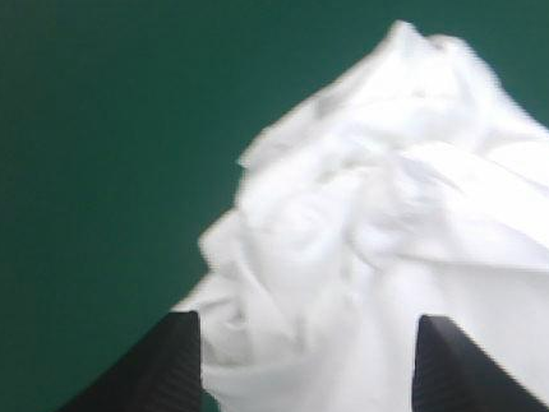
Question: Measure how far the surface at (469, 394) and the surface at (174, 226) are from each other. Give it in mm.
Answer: Best guess: 243 mm.

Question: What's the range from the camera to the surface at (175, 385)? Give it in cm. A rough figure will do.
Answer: Roughly 10 cm.

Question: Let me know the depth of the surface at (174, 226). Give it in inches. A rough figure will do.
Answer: About 13 in.

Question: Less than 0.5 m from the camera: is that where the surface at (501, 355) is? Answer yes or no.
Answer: yes

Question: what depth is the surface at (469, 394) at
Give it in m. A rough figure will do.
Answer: I'd say 0.09 m.

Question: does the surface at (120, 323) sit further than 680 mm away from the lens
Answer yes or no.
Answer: no

